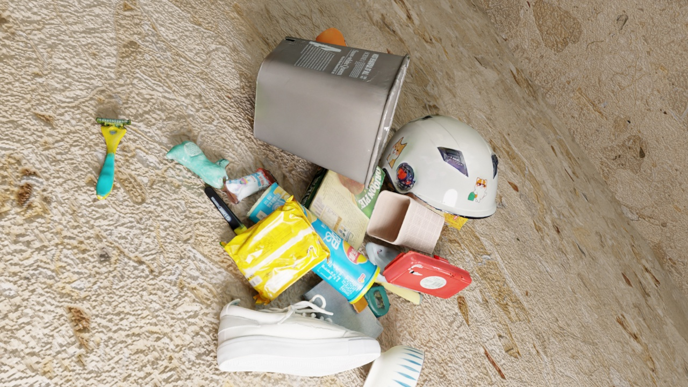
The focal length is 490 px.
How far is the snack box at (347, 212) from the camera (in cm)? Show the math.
Edges: (377, 165), (350, 244)
Real size across the line of sight ≈ 15.1 cm
Size in pixels = √((377 − 350)² + (244 − 165)²) = 83 px
Depth = focal length × real size / size in pixels = 490 × 15.1 / 83 = 89.1 cm
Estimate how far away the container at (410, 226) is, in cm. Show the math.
Edges: (372, 210), (440, 235)
Real size across the line of sight ≈ 13.6 cm
Size in pixels = √((440 − 372)² + (235 − 210)²) = 72 px
Depth = focal length × real size / size in pixels = 490 × 13.6 / 72 = 92.6 cm
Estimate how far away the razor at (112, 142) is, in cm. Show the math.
Edges: (105, 118), (105, 198)
Real size across the line of sight ≈ 10.2 cm
Size in pixels = 198 − 118 = 80 px
Depth = focal length × real size / size in pixels = 490 × 10.2 / 80 = 62.5 cm
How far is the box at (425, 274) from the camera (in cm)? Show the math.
Edges: (366, 251), (471, 281)
Real size across the line of sight ≈ 20.5 cm
Size in pixels = √((471 − 366)² + (281 − 251)²) = 109 px
Depth = focal length × real size / size in pixels = 490 × 20.5 / 109 = 92.2 cm
